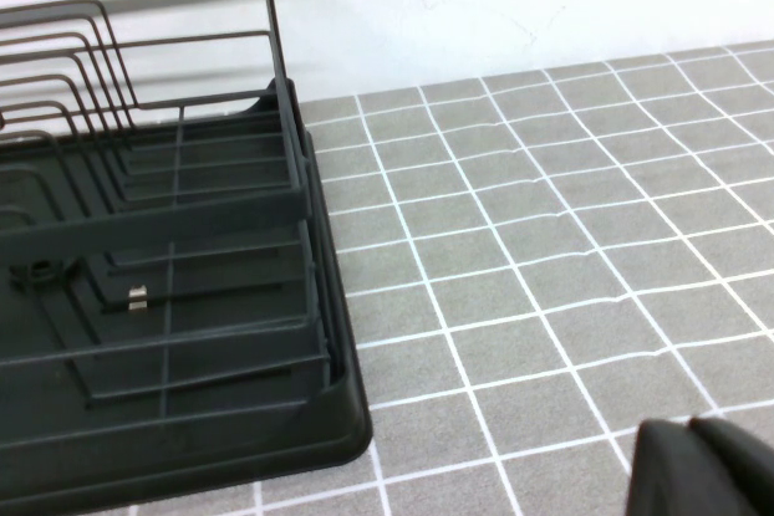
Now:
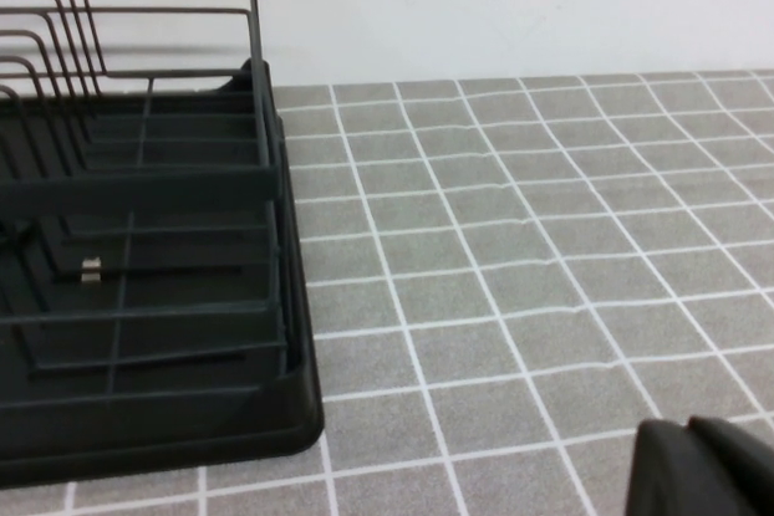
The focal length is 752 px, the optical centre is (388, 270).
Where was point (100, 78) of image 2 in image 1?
[132, 111]
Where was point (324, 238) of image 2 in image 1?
[359, 247]
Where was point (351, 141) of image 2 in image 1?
[380, 149]
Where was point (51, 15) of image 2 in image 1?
[80, 55]
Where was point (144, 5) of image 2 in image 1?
[169, 36]
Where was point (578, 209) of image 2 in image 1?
[613, 197]
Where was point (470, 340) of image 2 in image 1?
[512, 337]
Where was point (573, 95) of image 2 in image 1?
[600, 81]
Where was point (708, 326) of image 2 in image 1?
[756, 305]
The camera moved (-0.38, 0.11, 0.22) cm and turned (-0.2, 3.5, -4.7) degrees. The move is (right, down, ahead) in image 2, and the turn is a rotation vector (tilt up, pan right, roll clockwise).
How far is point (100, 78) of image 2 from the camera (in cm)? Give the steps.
Match in image 1: (132, 111)
Lens distortion: small
Corrected for the turn = (132, 111) rotated by (0.2, -3.5, 4.7) degrees = (94, 82)
Parallax in x = 94 - 100 = -6 px, too small to triangulate
Depth by eye ~ 43.9 cm
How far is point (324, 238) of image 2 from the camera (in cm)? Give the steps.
Match in image 1: (359, 247)
Lens distortion: small
Corrected for the turn = (359, 247) rotated by (0.2, -3.5, 4.7) degrees = (315, 240)
Parallax in x = 315 - 324 = -9 px, too small to triangulate
Depth by eye ~ 34.3 cm
